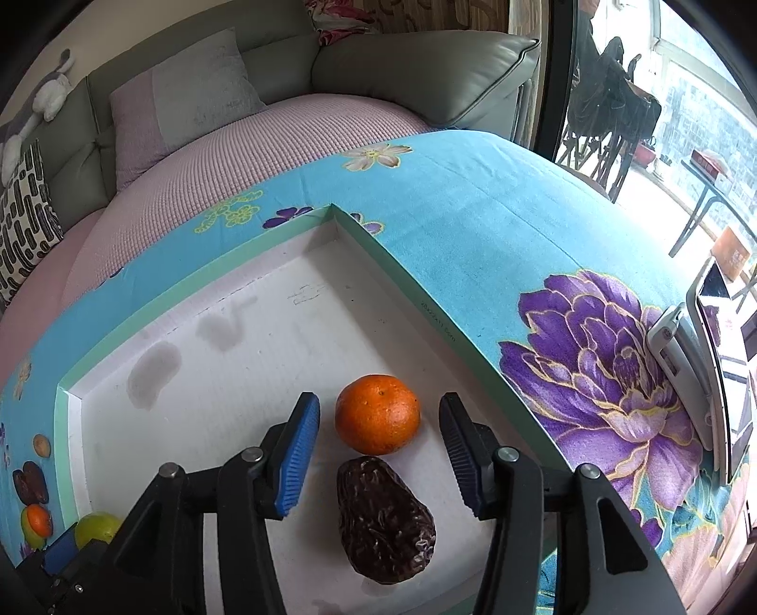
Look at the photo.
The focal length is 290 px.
Pushing the orange at pixel [377, 417] to the white tray at pixel [311, 314] moves it, in depth from the camera, farther
For the orange at pixel [377, 417] to get to the turquoise floral cloth at pixel [556, 287], it must be dragged across the image to the right.
the depth move for the turquoise floral cloth at pixel [556, 287] to reach the orange at pixel [377, 417], relative to the camera, is closer
In the photo, the white tray at pixel [311, 314] appears, relative to the turquoise floral cloth at pixel [556, 287], more to the left.
